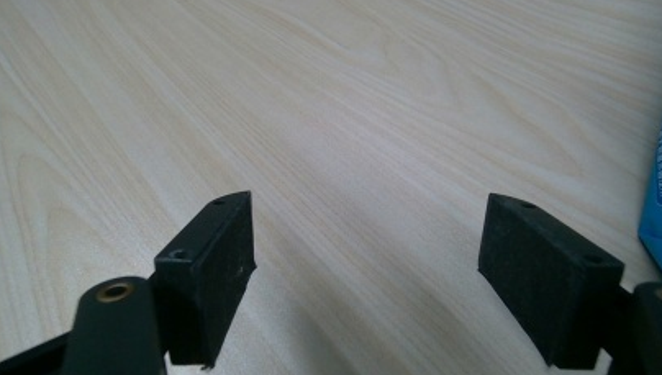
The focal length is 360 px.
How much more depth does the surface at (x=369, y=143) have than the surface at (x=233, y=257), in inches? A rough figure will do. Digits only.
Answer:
3
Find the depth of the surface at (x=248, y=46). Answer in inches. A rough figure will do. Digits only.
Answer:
8
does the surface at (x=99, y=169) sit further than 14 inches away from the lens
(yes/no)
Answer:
no
